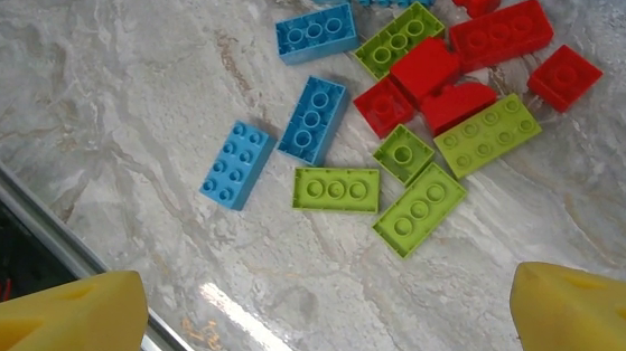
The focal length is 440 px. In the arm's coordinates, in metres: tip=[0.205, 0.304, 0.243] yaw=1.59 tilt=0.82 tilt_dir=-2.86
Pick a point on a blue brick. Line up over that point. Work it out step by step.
Blue brick: pixel (235, 171)
Spot straight below the gripper: (416, 279)
Error right in the picture ≈ -0.125 m
Error up in the picture ≈ 0.080 m
Picture right, in the arm's axes = (cos(yaw), sin(yaw)) = (cos(1.59), sin(1.59)) = (-0.019, 1.000)
Picture up, in the arm's axes = (-sin(yaw), cos(yaw)) = (-1.000, -0.019)
Move = error right × picture right + error up × picture up = -0.125 × (-0.019, 1.000) + 0.080 × (-1.000, -0.019) = (-0.078, -0.127) m
New position = tip + move = (0.205, 0.304) + (-0.078, -0.127) = (0.127, 0.177) m
Distance to move = √((-0.078)² + (-0.127)²) = 0.149 m
Lined up before the move (within 0.02 m)? 0.149 ≥ 0.02, so no
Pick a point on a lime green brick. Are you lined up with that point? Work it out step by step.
Lime green brick: pixel (414, 26)
Spot straight below the gripper: (416, 279)
Error right in the picture ≈ 0.017 m
Error up in the picture ≈ 0.183 m
Picture right, in the arm's axes = (cos(yaw), sin(yaw)) = (cos(1.59), sin(1.59)) = (-0.019, 1.000)
Picture up, in the arm's axes = (-sin(yaw), cos(yaw)) = (-1.000, -0.019)
Move = error right × picture right + error up × picture up = 0.017 × (-0.019, 1.000) + 0.183 × (-1.000, -0.019) = (-0.183, 0.014) m
New position = tip + move = (0.205, 0.304) + (-0.183, 0.014) = (0.022, 0.318) m
Distance to move = √((-0.183)² + 0.014²) = 0.184 m
Lined up (within 0.02 m)? 0.184 ≥ 0.02, so no
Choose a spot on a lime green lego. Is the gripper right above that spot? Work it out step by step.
Lime green lego: pixel (504, 124)
Spot straight below the gripper: (416, 279)
Error right in the picture ≈ 0.068 m
Error up in the picture ≈ 0.098 m
Picture right, in the arm's axes = (cos(yaw), sin(yaw)) = (cos(1.59), sin(1.59)) = (-0.019, 1.000)
Picture up, in the arm's axes = (-sin(yaw), cos(yaw)) = (-1.000, -0.019)
Move = error right × picture right + error up × picture up = 0.068 × (-0.019, 1.000) + 0.098 × (-1.000, -0.019) = (-0.099, 0.066) m
New position = tip + move = (0.205, 0.304) + (-0.099, 0.066) = (0.106, 0.370) m
Distance to move = √((-0.099)² + 0.066²) = 0.119 m
Lined up (within 0.02 m)? 0.119 ≥ 0.02, so no
